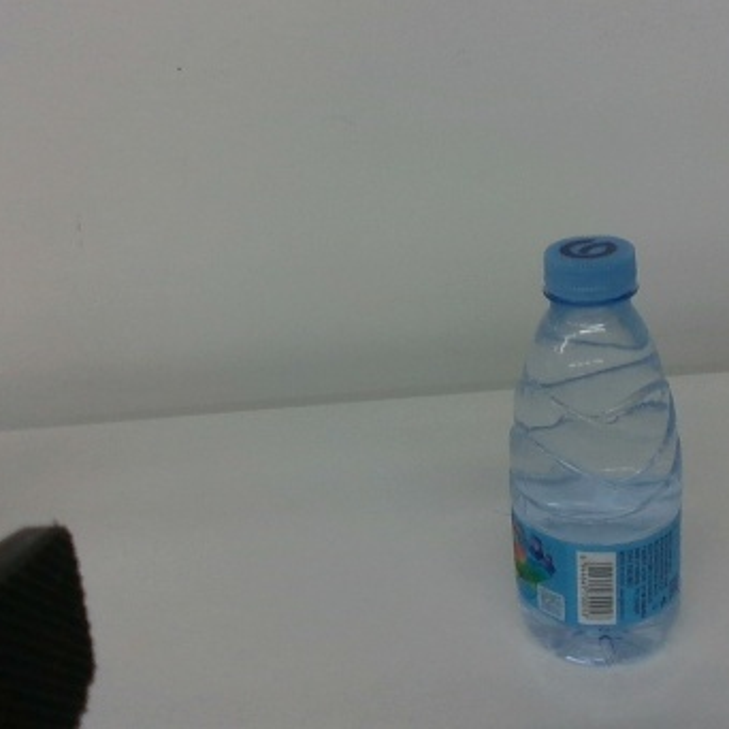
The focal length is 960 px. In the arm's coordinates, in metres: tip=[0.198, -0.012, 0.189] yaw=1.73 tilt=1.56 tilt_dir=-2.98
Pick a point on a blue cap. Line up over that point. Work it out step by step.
Blue cap: pixel (587, 261)
Spot straight below the gripper: below the picture
Gap right in the picture ≈ 0.045 m
Gap up in the picture ≈ 0.202 m
Picture right, in the arm's axes = (cos(yaw), sin(yaw)) = (cos(1.73), sin(1.73)) = (-0.159, 0.987)
Picture up, in the arm's axes = (-sin(yaw), cos(yaw)) = (-0.987, -0.159)
Move = gap right · picture right + gap up · picture up = 0.045 · (-0.159, 0.987) + 0.202 · (-0.987, -0.159) = (-0.207, 0.012) m
Goal = tip + move = (0.198, -0.012) + (-0.207, 0.012) = (-0.009, 0.000) m
Distance to move = √((-0.207)² + 0.012²) = 0.207 m
Lined up already (within 0.02 m)? 0.207 ≥ 0.02, so no
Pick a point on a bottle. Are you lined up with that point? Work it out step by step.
Bottle: pixel (595, 484)
Spot straight below the gripper: below the picture
Gap right in the picture ≈ 0.046 m
Gap up in the picture ≈ 0.195 m
Picture right, in the arm's axes = (cos(yaw), sin(yaw)) = (cos(1.73), sin(1.73)) = (-0.159, 0.987)
Picture up, in the arm's axes = (-sin(yaw), cos(yaw)) = (-0.987, -0.159)
Move = gap right · picture right + gap up · picture up = 0.046 · (-0.159, 0.987) + 0.195 · (-0.987, -0.159) = (-0.200, 0.014) m
Goal = tip + move = (0.198, -0.012) + (-0.200, 0.014) = (-0.002, 0.002) m
Distance to move = √((-0.200)² + 0.014²) = 0.200 m
Lined up (within 0.02 m)? 0.200 ≥ 0.02, so no
